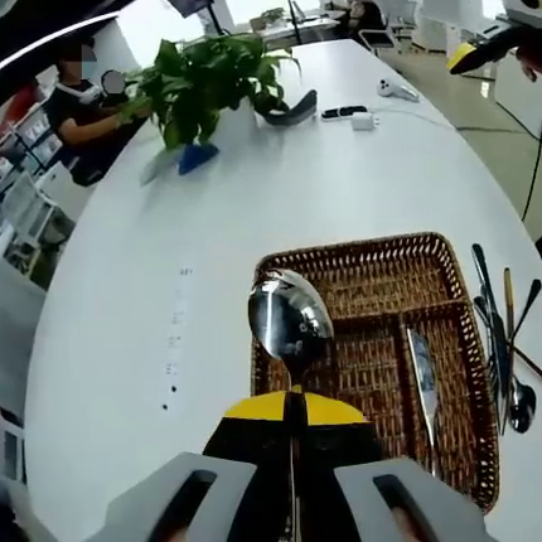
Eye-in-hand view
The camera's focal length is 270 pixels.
What's the depth to the potted plant seen at (213, 76) in m?
approximately 0.395 m
How far is it from the long white table seen at (257, 202) over to the brown wicker tray seen at (383, 257) in m?
approximately 0.261 m
Guess how far the knife seen at (421, 372) is from the lens. Report lengths in m.
approximately 0.266 m
Let's figure out how wide the steel spoon seen at (289, 315) is. Report lengths in m.
approximately 0.053 m
Distance of the potted plant seen at (213, 76) relative to the knife seen at (421, 372) in m?
approximately 0.586 m
